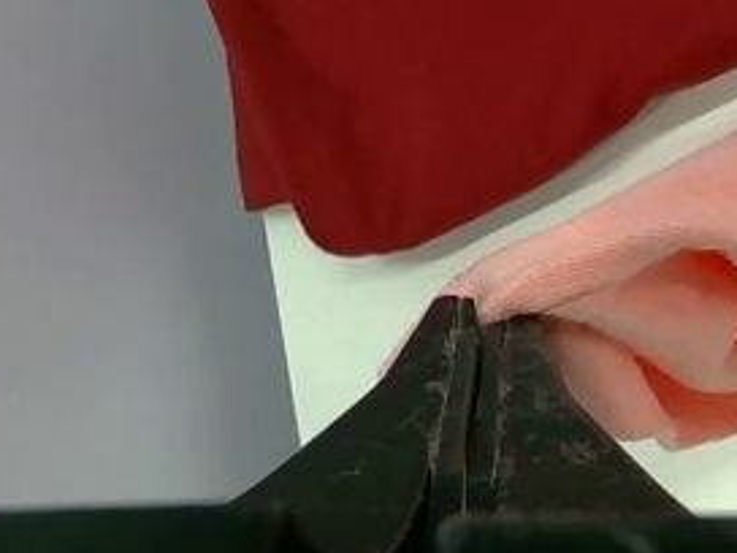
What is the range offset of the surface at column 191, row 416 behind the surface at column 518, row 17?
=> approximately 9.5 cm
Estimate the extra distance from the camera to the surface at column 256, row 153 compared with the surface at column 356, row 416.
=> approximately 31.2 cm
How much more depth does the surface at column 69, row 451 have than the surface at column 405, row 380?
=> approximately 27.6 cm
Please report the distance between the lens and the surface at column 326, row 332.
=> approximately 41.4 cm
